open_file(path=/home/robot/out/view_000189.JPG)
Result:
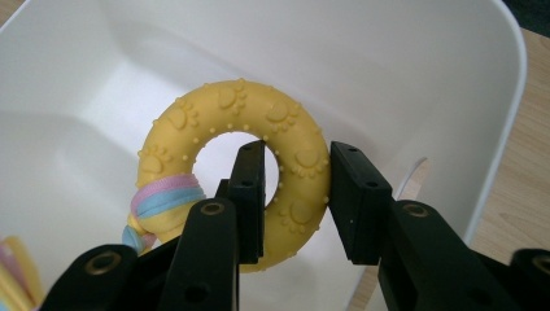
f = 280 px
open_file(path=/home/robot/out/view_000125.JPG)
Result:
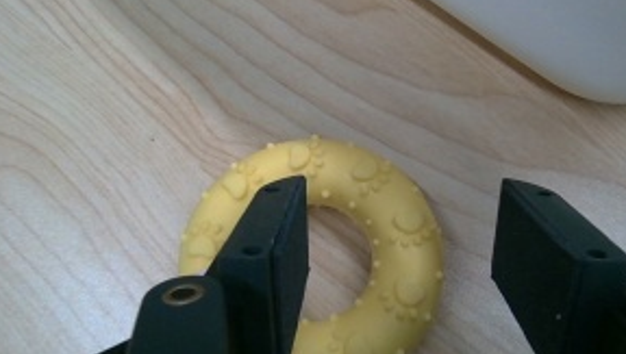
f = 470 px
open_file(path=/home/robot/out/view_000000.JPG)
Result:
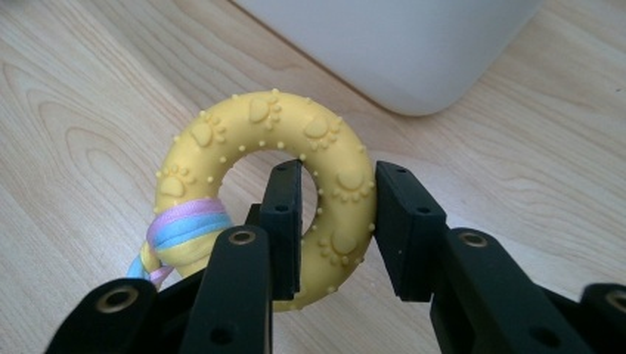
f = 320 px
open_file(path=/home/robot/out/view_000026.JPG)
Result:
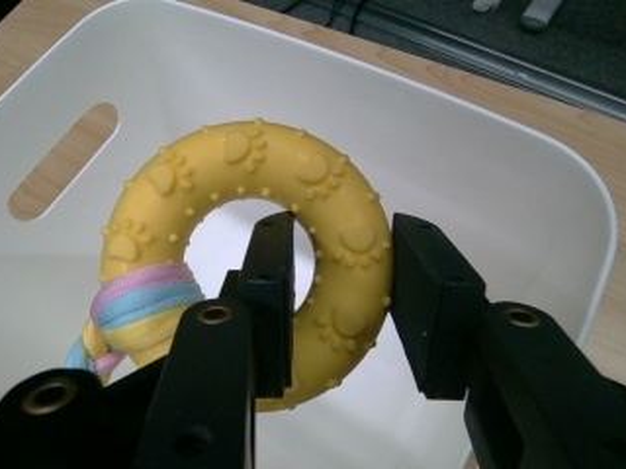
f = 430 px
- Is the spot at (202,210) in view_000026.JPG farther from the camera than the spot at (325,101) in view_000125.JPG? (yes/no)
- No.
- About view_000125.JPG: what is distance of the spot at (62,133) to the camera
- 6.5 in.
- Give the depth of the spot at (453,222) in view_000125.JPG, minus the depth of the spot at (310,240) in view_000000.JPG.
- 1.6 in.
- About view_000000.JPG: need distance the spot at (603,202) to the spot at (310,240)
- 7.2 in.
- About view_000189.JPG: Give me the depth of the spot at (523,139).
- 9.2 in.
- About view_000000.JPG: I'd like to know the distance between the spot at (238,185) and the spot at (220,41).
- 4.2 in.
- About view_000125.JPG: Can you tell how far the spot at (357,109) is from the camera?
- 6.1 in.
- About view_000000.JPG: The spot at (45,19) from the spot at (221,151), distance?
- 9.3 in.
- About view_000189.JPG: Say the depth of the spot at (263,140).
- 3.9 in.
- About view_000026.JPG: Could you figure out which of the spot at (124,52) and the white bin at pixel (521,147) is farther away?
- The spot at (124,52).
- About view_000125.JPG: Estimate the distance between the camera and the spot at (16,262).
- 5.9 in.
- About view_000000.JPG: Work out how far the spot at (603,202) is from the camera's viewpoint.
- 7.0 in.
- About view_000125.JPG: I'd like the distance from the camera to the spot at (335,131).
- 6.0 in.
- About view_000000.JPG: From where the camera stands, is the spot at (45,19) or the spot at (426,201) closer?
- The spot at (426,201).
